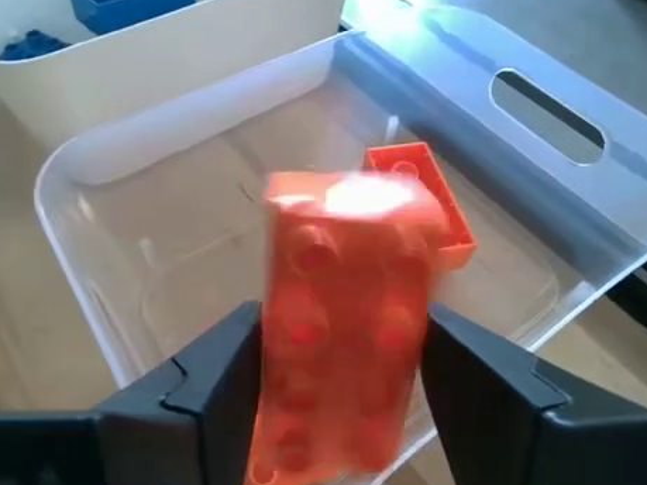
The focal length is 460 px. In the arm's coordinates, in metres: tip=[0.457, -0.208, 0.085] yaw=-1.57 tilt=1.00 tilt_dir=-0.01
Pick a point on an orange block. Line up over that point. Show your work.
Orange block: at (343, 324)
Spot straight below the gripper: (345, 318)
Error right in the image ~ -0.003 m
Error up in the image ~ -0.011 m
Image right, in the arm's axes = (cos(yaw), sin(yaw)) = (cos(-1.57), sin(-1.57)) = (0.001, -1.000)
Image up, in the arm's axes = (-sin(yaw), cos(yaw)) = (1.000, 0.001)
Move = error right * image right + error up * image up = -0.003 * (0.001, -1.000) + (-0.011) * (1.000, 0.001) = (-0.011, 0.003) m
Goal = tip + move = (0.457, -0.208) + (-0.011, 0.003) = (0.446, -0.205) m
Distance to move = sqrt((-0.011)**2 + 0.003**2) = 0.011 m
Lined up before the move (within 0.02 m)? 0.011 < 0.02, so yes
